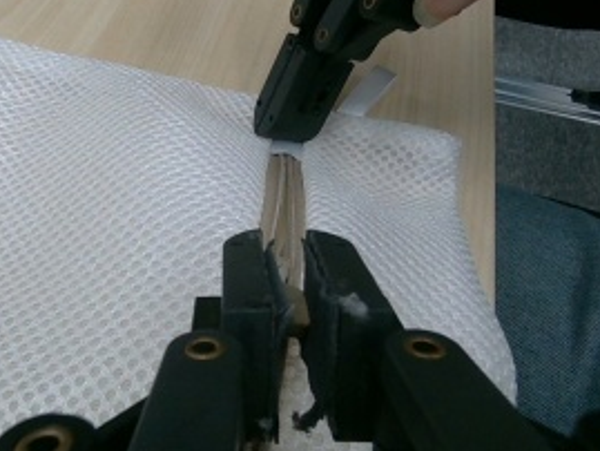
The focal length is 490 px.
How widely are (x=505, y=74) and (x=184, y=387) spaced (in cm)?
147.1

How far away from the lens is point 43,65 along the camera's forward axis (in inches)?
8.04

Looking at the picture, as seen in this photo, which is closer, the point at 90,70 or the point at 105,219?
the point at 105,219

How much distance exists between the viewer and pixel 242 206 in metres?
0.181

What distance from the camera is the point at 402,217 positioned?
0.622 ft

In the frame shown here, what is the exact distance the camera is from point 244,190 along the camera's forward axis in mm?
185

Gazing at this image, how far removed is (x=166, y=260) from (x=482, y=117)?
0.527 ft

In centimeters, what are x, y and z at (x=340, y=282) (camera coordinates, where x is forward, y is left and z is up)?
(8.5, -0.7, -1.0)

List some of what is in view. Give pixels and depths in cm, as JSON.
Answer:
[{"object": "tan zipper", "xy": [286, 199], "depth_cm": 18.5}]

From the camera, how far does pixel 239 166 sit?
19.0 cm

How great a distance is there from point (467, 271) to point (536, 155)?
1.175m

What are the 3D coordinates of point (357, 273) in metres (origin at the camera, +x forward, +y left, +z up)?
(0.088, -0.010, -0.009)

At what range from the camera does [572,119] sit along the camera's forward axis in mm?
1309

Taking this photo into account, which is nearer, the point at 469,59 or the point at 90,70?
the point at 90,70

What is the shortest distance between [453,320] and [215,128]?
0.116m

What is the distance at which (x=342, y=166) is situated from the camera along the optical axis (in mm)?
201

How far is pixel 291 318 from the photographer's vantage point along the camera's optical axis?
0.294 feet
